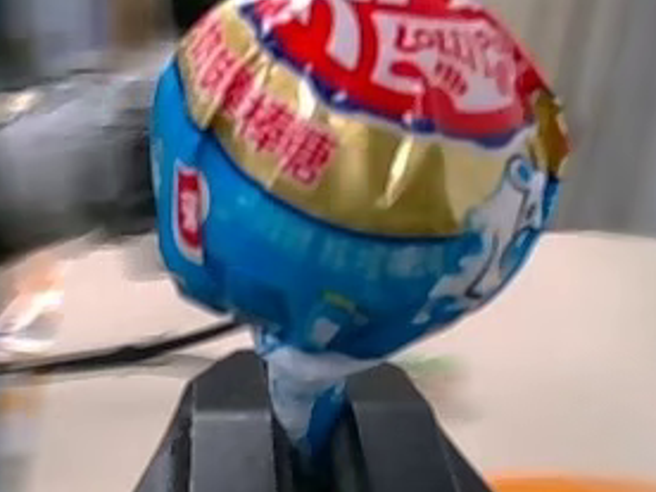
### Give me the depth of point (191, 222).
Along the camera's viewing axis, point (191, 222) is 0.071 m out.

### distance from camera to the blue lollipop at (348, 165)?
The distance between the lens and the blue lollipop at (348, 165) is 0.066 m.

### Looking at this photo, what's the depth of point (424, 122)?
Point (424, 122) has a depth from the camera of 0.067 m.

